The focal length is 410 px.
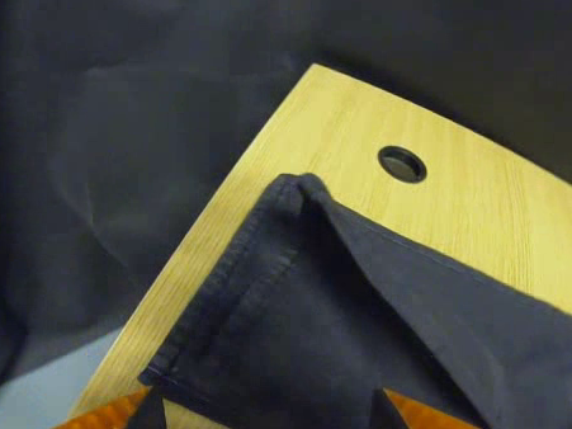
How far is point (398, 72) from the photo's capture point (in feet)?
1.502

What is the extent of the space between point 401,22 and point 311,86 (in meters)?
0.166

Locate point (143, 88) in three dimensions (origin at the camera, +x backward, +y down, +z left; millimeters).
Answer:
(-568, -222, 215)

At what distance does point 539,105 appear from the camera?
392 mm

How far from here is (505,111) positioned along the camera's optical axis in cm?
42.6

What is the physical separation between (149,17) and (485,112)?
45.4 centimetres

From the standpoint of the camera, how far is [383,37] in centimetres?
42.1

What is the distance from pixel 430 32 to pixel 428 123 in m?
0.173

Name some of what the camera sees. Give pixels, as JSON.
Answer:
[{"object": "jeans", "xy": [334, 338]}]

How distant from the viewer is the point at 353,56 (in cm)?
46.4

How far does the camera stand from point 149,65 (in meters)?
0.534

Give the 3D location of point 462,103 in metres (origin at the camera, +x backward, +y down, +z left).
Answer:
(-0.451, -0.157, -0.218)

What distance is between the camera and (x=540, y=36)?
32.1 centimetres

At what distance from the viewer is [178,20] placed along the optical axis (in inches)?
18.52
